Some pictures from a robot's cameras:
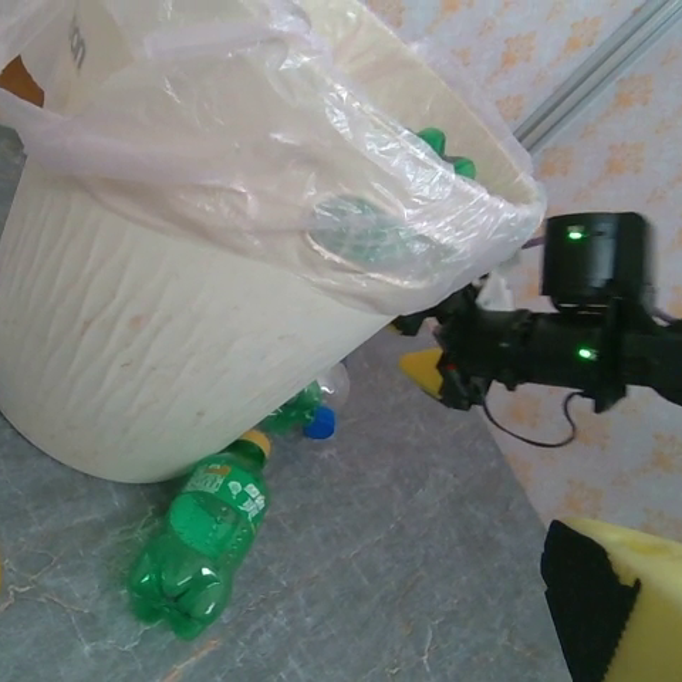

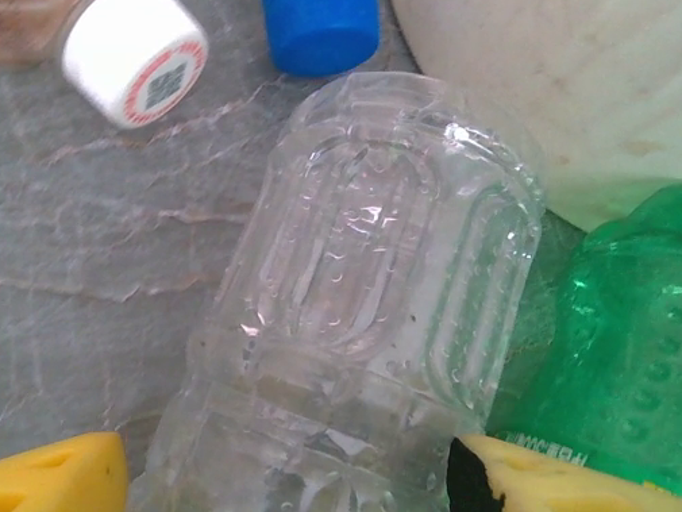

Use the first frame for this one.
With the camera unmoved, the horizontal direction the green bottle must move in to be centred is right.
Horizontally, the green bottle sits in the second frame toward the right.
